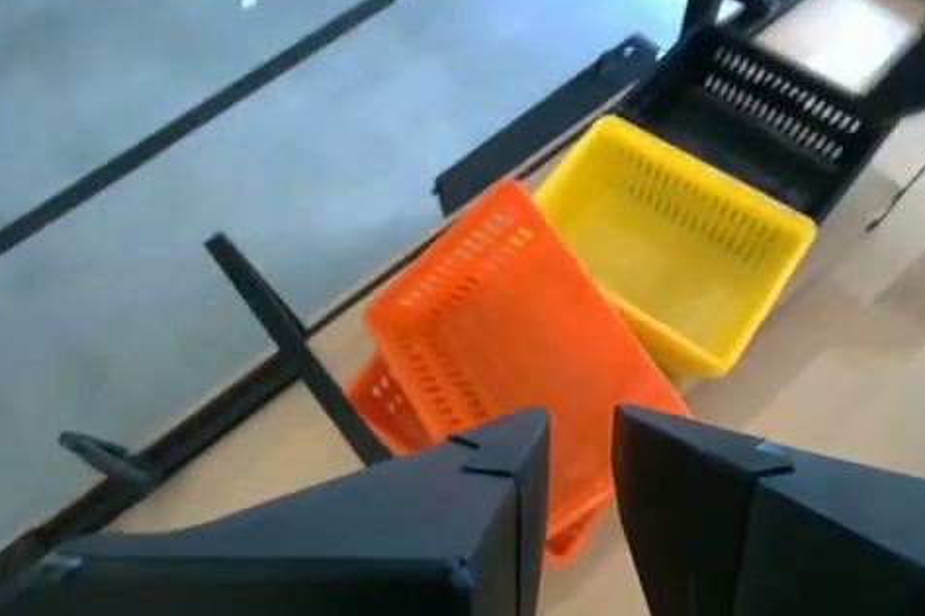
The distance separating the yellow basket @ <691, 247> from the fingertips is 35.8 centimeters.
To bring the tool in line with the orange basket @ <503, 337>, nudge it left.
Along the camera's viewing axis, the orange basket @ <503, 337> is 37.4 centimeters out.
